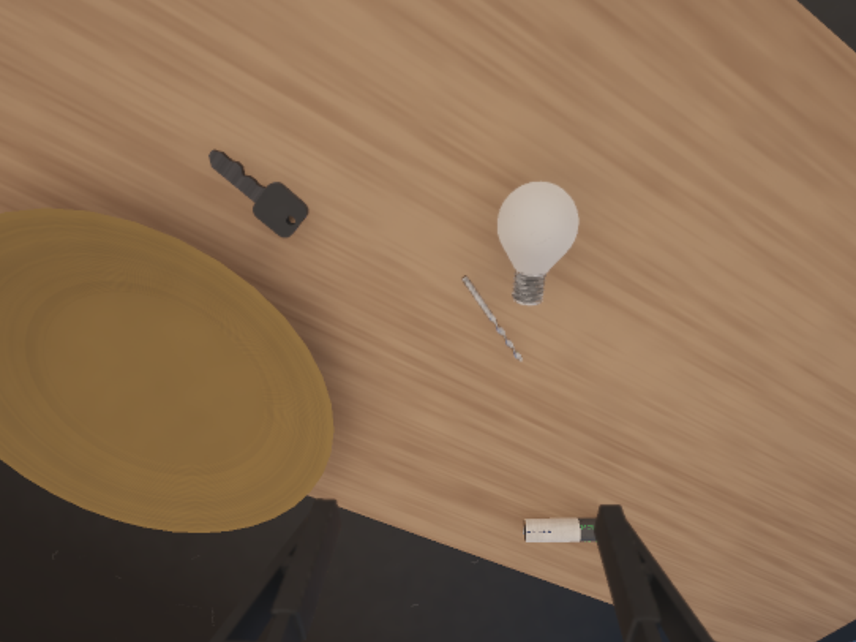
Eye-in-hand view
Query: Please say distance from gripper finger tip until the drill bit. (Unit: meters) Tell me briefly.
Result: The drill bit sits 0.118 m from the gripper's fingertips.
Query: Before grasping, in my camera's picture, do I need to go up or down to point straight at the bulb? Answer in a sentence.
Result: To point right at the bulb, the image-frame shift for the gripper is up.
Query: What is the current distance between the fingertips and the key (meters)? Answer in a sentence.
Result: Right now, the key is 0.154 m from the gripper tips.
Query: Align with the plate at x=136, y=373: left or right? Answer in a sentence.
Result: The side of the gripper that the plate is on is the left.
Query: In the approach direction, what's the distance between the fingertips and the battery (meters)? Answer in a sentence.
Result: Moving straight along its axis, the tool tip reaches the level of the battery after 0.111 m.
